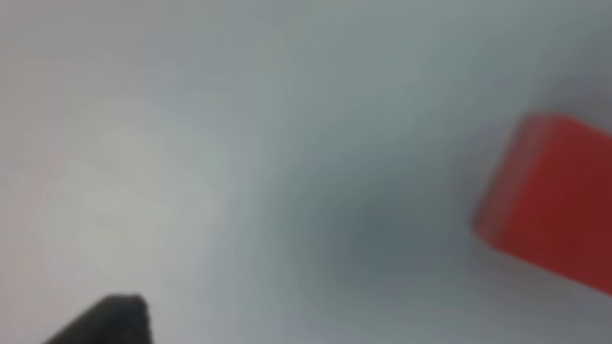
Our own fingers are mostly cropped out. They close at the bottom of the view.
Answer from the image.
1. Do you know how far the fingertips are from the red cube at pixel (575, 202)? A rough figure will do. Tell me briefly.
10 centimeters, roughly.
